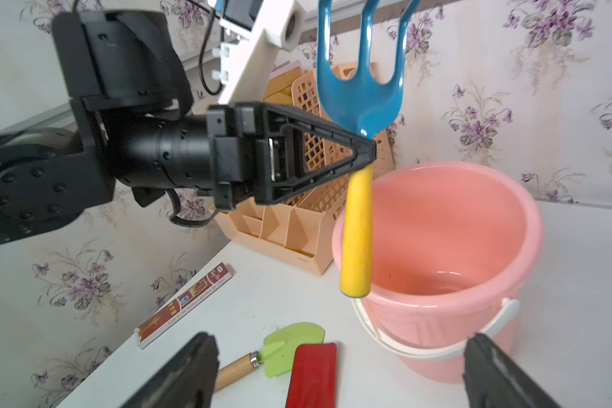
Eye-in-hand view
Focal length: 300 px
The blue fork — how much sideways and how much up or down to line up?
1. right 0.020 m and down 0.032 m
2. right 0.020 m and up 0.032 m
Answer:
2. right 0.020 m and up 0.032 m
What's the range from the camera to the blue fork?
1. 0.229 m
2. 0.126 m
Answer:
1. 0.229 m
